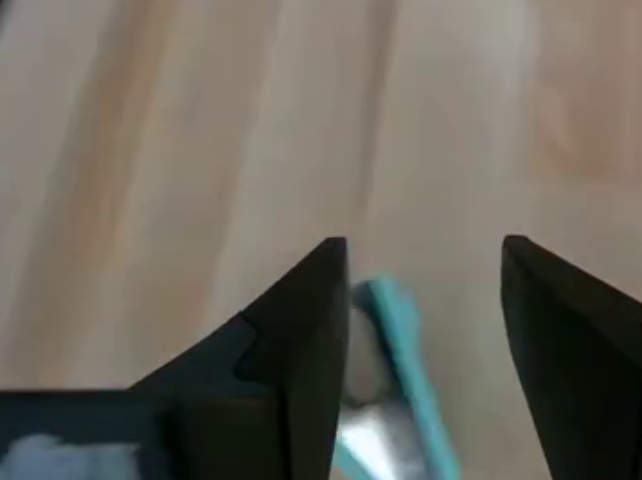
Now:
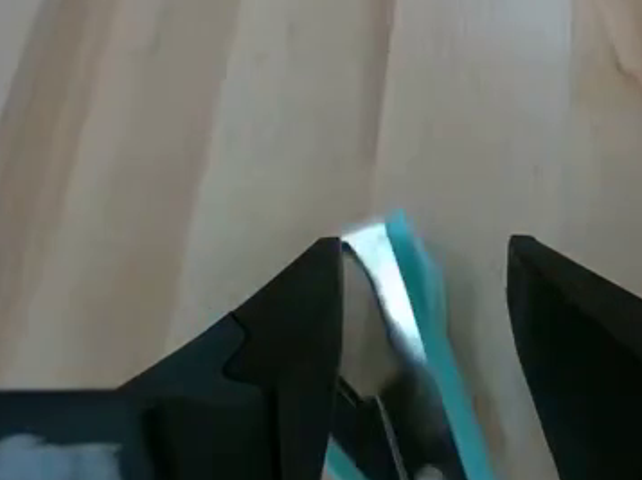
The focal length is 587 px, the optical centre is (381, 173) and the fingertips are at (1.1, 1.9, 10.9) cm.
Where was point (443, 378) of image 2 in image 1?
[420, 406]
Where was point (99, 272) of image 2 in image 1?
[144, 293]
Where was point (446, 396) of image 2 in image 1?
[425, 421]
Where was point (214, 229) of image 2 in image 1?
[238, 261]
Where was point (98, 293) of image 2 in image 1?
[142, 311]
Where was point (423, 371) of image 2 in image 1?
[405, 398]
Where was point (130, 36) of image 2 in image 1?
[170, 99]
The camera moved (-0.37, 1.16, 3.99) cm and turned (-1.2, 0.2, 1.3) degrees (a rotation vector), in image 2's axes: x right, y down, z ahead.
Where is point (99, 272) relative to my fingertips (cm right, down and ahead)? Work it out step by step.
Same point in image 1: (144, 293)
Lens distortion: small
Without the rotation = (144, 293) rotated by (1.2, -0.2, -1.3) degrees = (145, 286)
Parallax in x = 145 − 99 = 46 px
Pixels from centre = 145 − 381 = -236 px
Depth = (focal length × move right − pixels from centre × move ahead) / parallax = (587 × (-0.37) − (-236) × 3.99) / 46 = (-217.19 − (-941.64)) / 46 = 724.45 / 46 = 15.7 cm
Right of the camera = (x − centre x) × depth / focal length = (99 − 381) × 15.7 / 587 = -7.5 cm
Down from the camera = (y − centre y) × depth / focal length = (272 − 173) × 15.7 / 587 = 2.6 cm
Offset = (right, down, depth) − fingertips = (-7.5, 2.6, 15.7) − (1.1, 1.9, 10.9) = (-8.6, 0.7, 4.8) cm
Is that point where the fingertips would close? no
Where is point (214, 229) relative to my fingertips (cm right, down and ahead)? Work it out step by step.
Same point in image 1: (238, 261)
Lens distortion: small
Without the rotation = (238, 261) rotated by (1.2, -0.2, -1.3) degrees = (238, 252)
Parallax in x = 238 − 214 = 24 px
Pixels from centre = 238 − 381 = -143 px
Depth = (focal length × move right − pixels from centre × move ahead) / parallax = (587 × (-0.37) − (-143) × 3.99) / 24 = (-217.19 − (-570.57)) / 24 = 353.38 / 24 = 14.7 cm
Right of the camera = (x − centre x) × depth / focal length = (214 − 381) × 14.7 / 587 = -4.2 cm
Down from the camera = (y − centre y) × depth / focal length = (229 − 173) × 14.7 / 587 = 1.4 cm
Offset = (right, down, depth) − fingertips = (-4.2, 1.4, 14.7) − (1.1, 1.9, 10.9) = (-5.3, -0.5, 3.8) cm
Is that point where the fingertips would close? no
